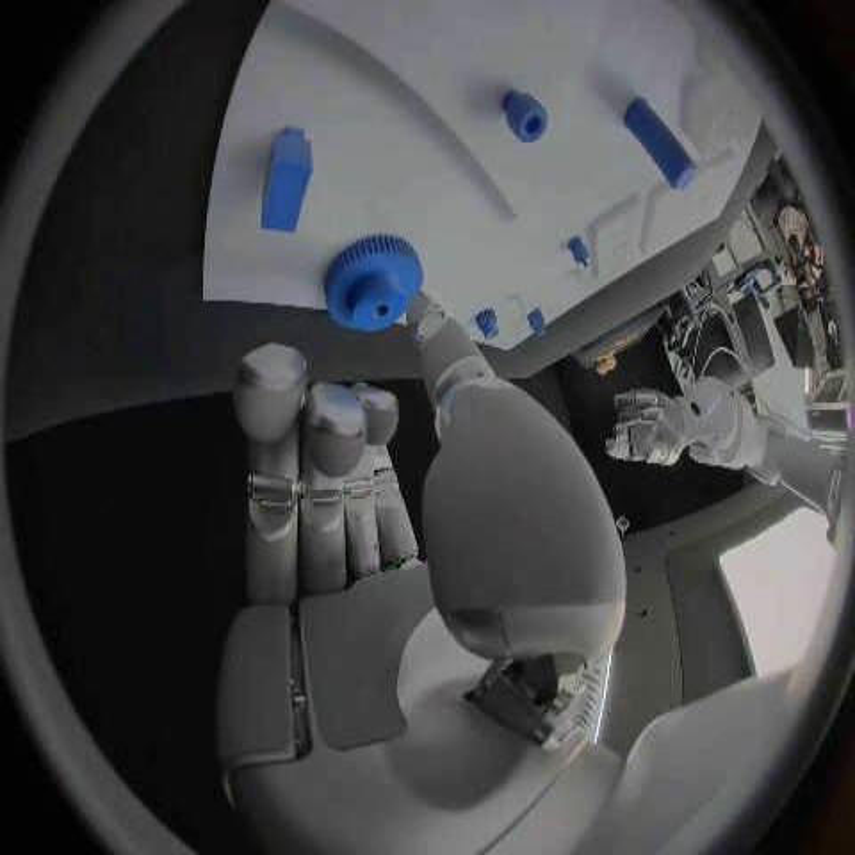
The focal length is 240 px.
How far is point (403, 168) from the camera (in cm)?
8.1
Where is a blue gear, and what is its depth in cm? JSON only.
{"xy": [373, 284], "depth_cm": 11.7}
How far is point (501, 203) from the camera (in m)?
0.112
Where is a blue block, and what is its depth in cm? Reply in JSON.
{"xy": [289, 191], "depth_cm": 5.2}
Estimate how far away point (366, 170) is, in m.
0.077
